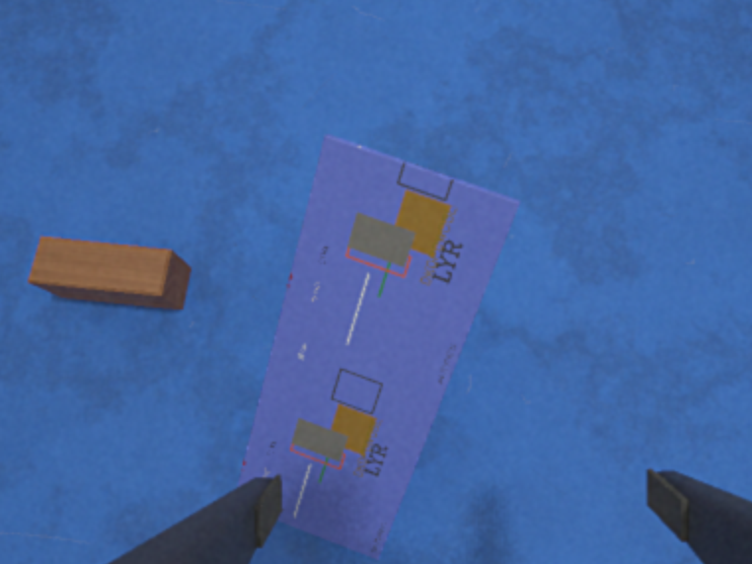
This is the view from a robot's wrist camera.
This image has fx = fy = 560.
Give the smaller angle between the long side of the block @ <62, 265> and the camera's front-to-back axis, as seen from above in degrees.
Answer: 81
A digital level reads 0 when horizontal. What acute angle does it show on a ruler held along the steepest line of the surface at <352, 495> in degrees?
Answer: 37
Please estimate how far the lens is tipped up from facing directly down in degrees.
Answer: 16
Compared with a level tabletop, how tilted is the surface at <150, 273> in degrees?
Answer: 1
